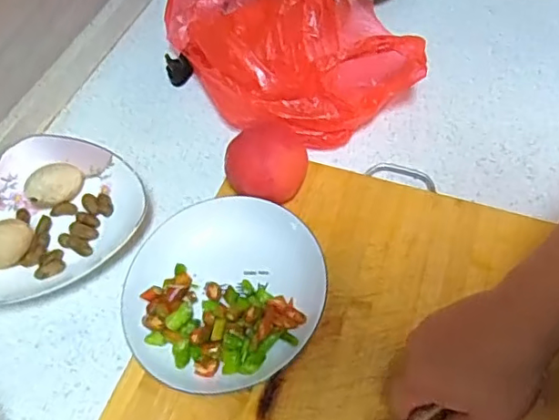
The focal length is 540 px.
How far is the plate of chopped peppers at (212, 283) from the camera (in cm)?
48.2
